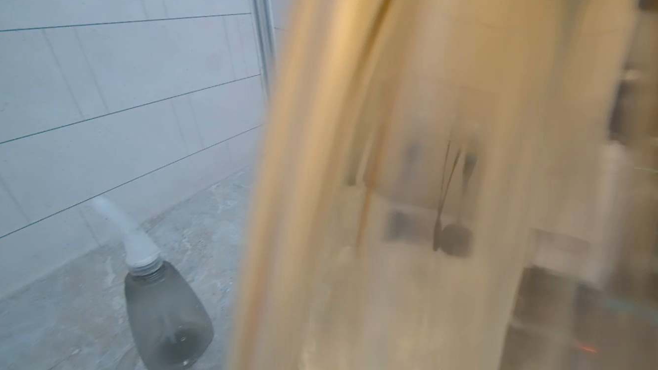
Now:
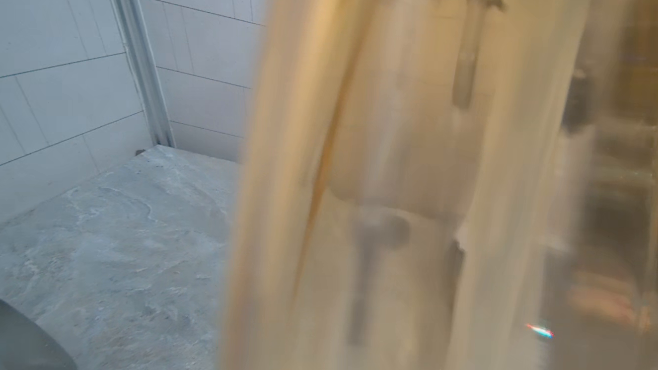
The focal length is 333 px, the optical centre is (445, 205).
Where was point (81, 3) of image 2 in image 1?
[234, 36]
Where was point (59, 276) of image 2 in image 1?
[204, 253]
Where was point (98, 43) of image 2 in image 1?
[243, 68]
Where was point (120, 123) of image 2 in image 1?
[251, 132]
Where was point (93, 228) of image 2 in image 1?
[228, 216]
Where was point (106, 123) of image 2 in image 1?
[242, 132]
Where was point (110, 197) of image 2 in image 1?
[241, 192]
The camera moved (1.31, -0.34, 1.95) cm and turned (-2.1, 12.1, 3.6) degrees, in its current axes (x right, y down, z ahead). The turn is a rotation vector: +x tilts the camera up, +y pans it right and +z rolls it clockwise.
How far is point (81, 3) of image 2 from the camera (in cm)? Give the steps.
In image 1: (234, 36)
Lens distortion: small, but non-square pixels can throw off triangulation
Depth ~ 58.8 cm
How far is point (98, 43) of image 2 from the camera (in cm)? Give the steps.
In image 1: (243, 68)
Lens distortion: small, but non-square pixels can throw off triangulation
Depth ~ 62.8 cm
